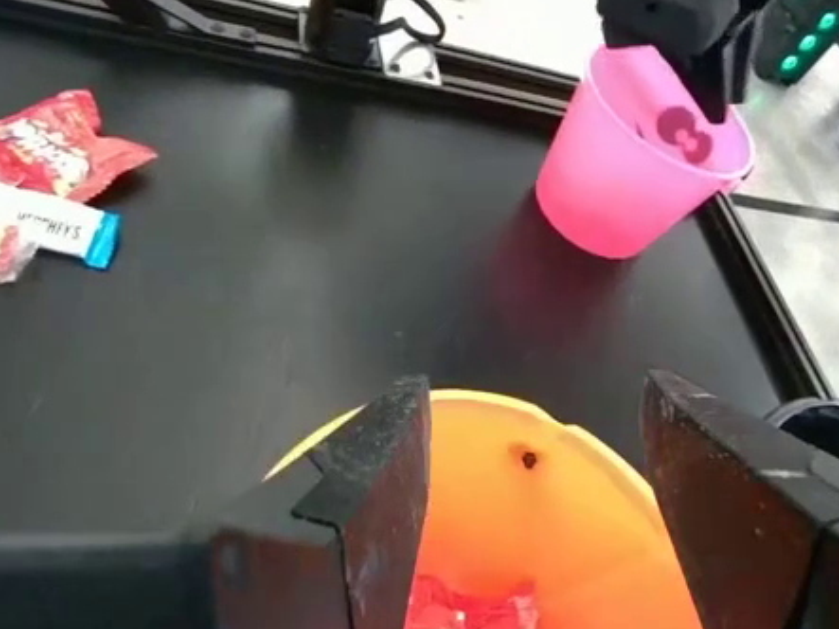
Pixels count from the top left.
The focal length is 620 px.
**Turning the image 90 degrees counterclockwise, in which half would the red candy packet seen at (74, 160) land, bottom or top?**
Bottom

**Want the red candy packet seen at (74, 160) closer to the image centre? Push it from which side, left or right?**
Left

